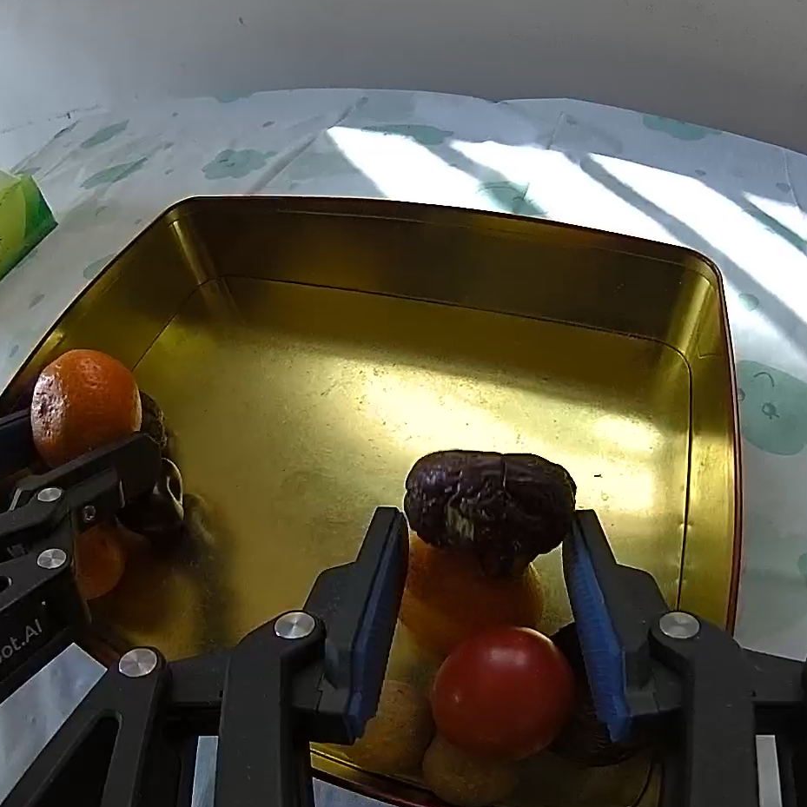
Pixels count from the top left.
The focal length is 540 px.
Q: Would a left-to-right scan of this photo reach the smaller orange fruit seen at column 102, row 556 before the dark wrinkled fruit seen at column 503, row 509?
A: Yes.
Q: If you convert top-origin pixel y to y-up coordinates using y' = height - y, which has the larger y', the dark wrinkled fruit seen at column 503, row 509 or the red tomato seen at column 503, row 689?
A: The dark wrinkled fruit.
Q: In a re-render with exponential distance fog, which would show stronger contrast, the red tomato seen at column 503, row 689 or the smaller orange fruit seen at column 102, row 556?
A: The red tomato.
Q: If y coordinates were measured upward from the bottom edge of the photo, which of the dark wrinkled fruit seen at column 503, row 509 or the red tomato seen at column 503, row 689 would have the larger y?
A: The dark wrinkled fruit.
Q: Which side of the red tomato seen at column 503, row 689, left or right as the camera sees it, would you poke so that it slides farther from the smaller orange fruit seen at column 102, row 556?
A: Left.
